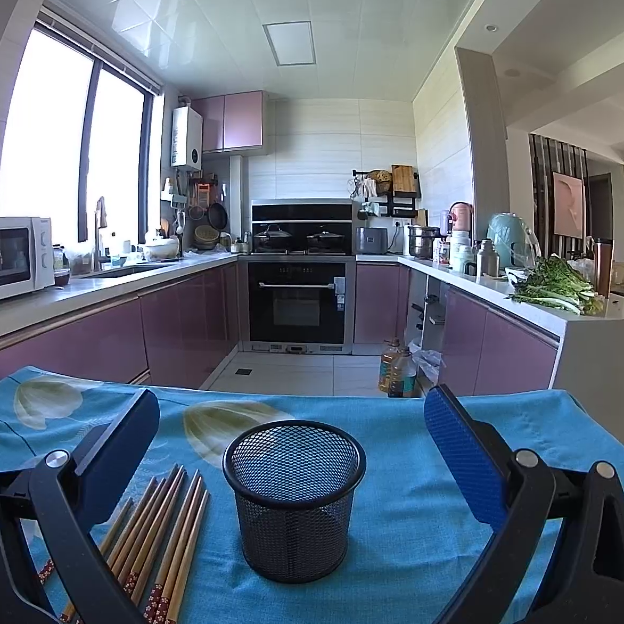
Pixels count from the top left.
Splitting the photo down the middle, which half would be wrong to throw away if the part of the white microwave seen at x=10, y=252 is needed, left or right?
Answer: left
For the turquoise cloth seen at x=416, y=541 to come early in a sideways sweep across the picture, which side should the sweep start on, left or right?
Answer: right
